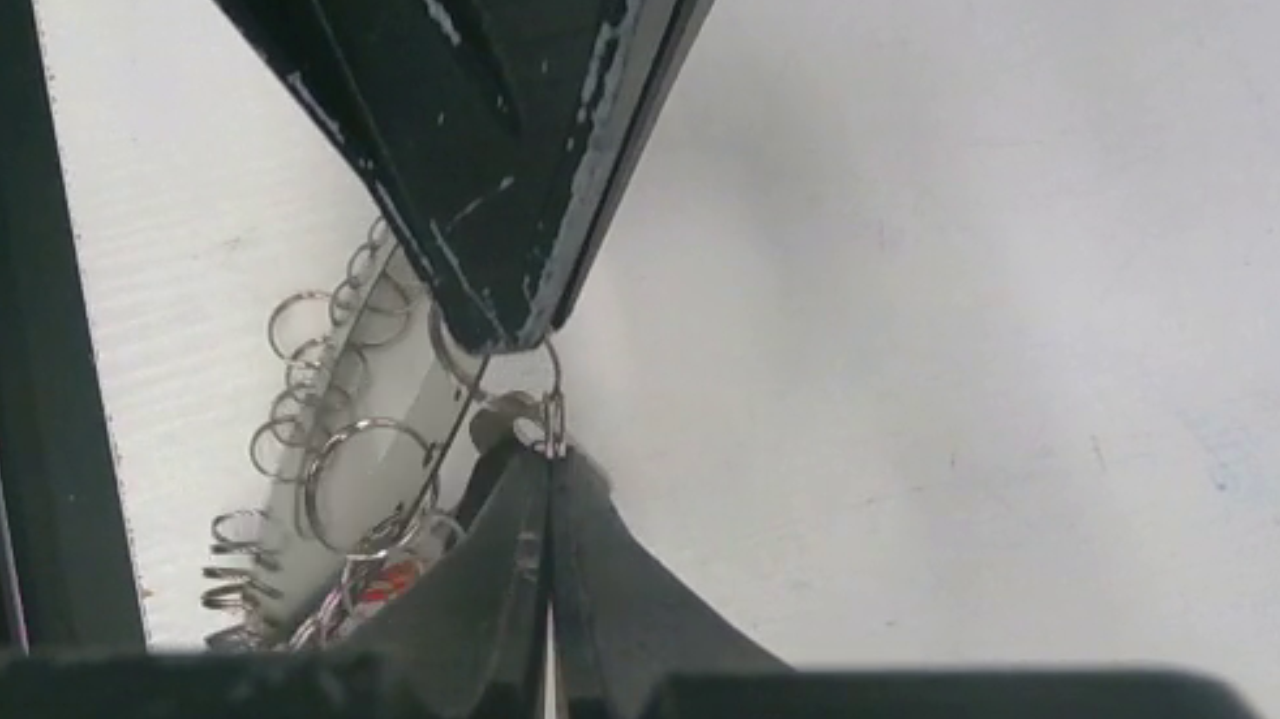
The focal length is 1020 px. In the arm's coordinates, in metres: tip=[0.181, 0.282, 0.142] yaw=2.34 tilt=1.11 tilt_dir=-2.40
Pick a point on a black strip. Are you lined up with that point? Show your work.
Black strip: pixel (53, 472)
Going straight down, the gripper lands at: (524, 537)
Error right in the picture ≈ -0.127 m
Error up in the picture ≈ 0.016 m
Picture right, in the arm's axes = (cos(yaw), sin(yaw)) = (cos(2.34), sin(2.34)) = (-0.696, 0.718)
Picture up, in the arm's axes = (-sin(yaw), cos(yaw)) = (-0.718, -0.696)
Move = error right × picture right + error up × picture up = -0.127 × (-0.696, 0.718) + 0.016 × (-0.718, -0.696) = (0.077, -0.102) m
Goal = tip + move = (0.181, 0.282) + (0.077, -0.102) = (0.258, 0.180) m
Distance to move = √(0.077² + (-0.102)²) = 0.128 m
Lined up (within 0.02 m)? 0.128 ≥ 0.02, so no
